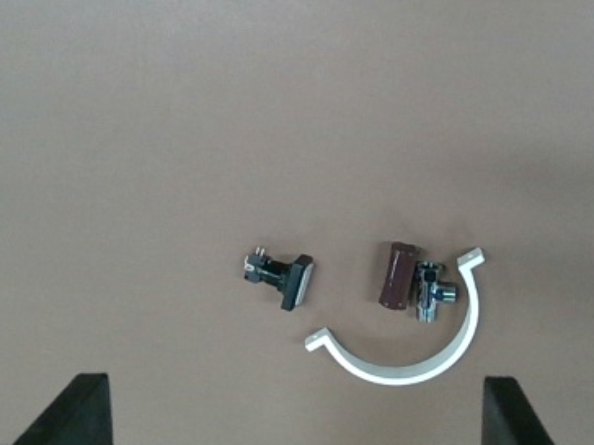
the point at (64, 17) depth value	610 mm
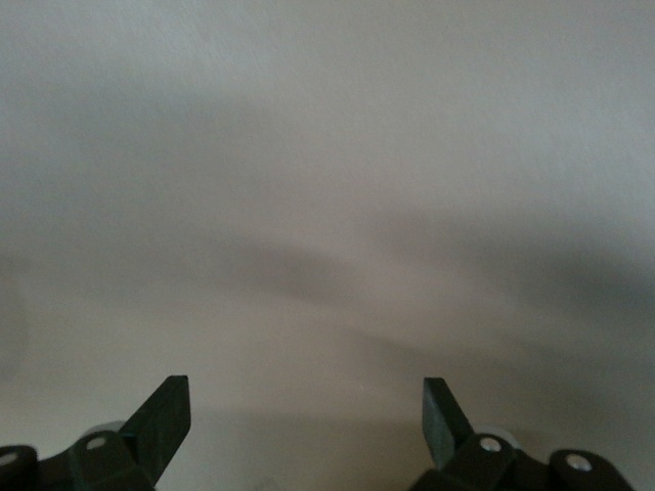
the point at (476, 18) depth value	206 mm
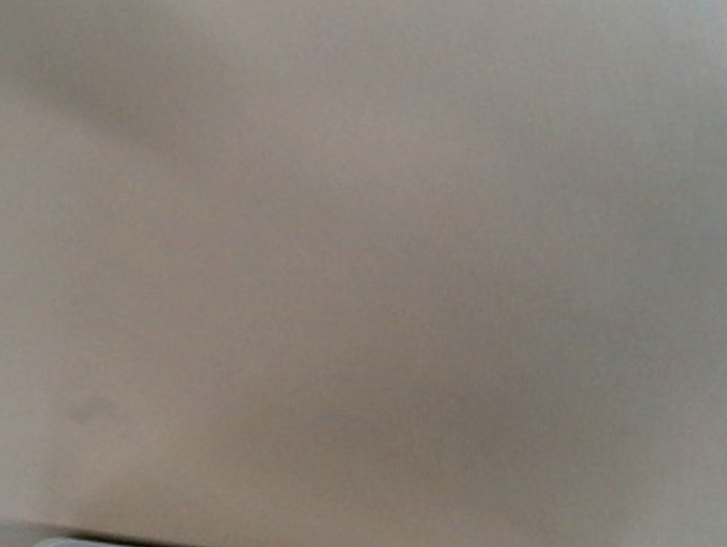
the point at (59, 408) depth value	357 mm
